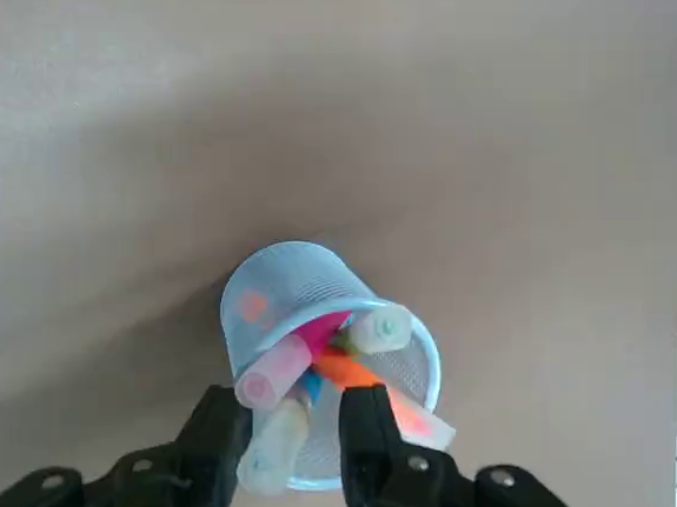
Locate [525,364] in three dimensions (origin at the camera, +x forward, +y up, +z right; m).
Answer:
(0.346, -0.084, 0.142)

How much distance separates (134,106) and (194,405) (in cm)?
17.0

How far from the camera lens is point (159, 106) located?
21.8cm

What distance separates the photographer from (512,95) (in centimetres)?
27.8

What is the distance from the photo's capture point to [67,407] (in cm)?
24.4

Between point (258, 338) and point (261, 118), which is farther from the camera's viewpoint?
point (261, 118)

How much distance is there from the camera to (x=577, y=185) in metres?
0.313

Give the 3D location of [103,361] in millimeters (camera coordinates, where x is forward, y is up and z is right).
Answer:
(244, -59, -129)

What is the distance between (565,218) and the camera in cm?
31.8

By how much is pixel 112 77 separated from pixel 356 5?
0.410 ft

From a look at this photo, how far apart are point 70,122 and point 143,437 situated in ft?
0.586

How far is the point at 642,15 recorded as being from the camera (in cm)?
29.1

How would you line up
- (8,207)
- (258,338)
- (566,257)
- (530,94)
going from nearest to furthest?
(258,338) < (8,207) < (530,94) < (566,257)

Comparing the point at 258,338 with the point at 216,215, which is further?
the point at 216,215

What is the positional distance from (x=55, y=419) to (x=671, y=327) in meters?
0.462

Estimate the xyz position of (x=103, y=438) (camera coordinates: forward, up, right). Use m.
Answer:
(0.255, -0.107, -0.136)

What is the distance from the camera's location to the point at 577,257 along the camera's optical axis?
1.088 feet

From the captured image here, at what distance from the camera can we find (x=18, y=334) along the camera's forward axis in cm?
22.6

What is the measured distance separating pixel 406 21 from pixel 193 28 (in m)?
0.111

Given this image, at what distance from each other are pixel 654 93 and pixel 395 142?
192 millimetres

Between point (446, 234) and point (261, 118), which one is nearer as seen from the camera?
point (261, 118)

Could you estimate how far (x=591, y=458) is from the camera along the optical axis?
1.333ft

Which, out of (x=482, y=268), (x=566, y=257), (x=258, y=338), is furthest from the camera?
(x=566, y=257)
